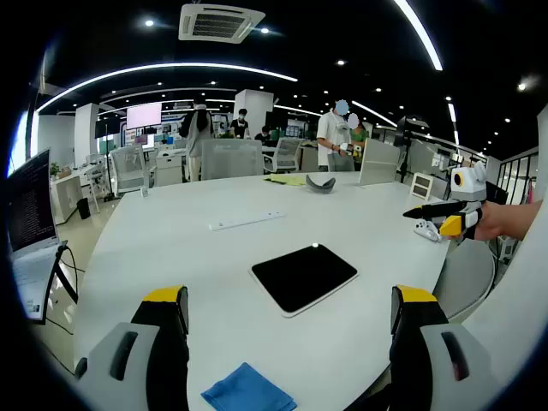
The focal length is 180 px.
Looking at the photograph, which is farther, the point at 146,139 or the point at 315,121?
the point at 315,121

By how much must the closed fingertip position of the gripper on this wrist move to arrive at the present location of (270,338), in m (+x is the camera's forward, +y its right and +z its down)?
(0.128, -0.022, 0.171)

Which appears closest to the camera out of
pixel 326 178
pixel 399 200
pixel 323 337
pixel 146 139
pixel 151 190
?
pixel 323 337

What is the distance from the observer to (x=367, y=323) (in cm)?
28.1

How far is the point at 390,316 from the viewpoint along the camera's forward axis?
0.288 m

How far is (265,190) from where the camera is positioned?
3.144 feet

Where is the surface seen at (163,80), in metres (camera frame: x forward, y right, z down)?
(3.078, -3.231, -3.436)

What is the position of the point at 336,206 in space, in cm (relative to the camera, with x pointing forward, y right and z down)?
(83.7, 24.4, -1.3)

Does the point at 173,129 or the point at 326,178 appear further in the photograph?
the point at 173,129

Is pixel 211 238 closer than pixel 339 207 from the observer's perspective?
Yes

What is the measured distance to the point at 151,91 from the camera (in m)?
3.294

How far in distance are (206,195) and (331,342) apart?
0.800m

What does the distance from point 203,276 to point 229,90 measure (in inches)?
240.90

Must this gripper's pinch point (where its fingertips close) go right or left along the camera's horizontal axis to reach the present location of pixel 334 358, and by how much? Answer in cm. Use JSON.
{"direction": "right", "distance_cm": 8.5}

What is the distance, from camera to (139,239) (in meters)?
0.439

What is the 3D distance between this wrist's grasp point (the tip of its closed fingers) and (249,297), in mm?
256

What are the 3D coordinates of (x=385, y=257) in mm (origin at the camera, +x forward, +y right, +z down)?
(489, 315, 149)

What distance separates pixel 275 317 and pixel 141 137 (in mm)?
3042

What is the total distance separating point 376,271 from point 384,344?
0.224 meters

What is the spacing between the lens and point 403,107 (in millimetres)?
3996

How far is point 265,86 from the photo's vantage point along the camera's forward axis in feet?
15.406

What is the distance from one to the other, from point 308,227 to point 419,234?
0.512 metres

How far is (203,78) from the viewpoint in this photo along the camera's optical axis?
3645mm

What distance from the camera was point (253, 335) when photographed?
0.255 meters

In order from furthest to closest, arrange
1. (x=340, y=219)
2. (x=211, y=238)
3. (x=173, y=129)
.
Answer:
(x=173, y=129)
(x=340, y=219)
(x=211, y=238)

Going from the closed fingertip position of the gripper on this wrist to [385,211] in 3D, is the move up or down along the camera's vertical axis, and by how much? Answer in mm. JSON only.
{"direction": "up", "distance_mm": 37}

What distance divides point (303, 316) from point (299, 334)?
0.043 meters
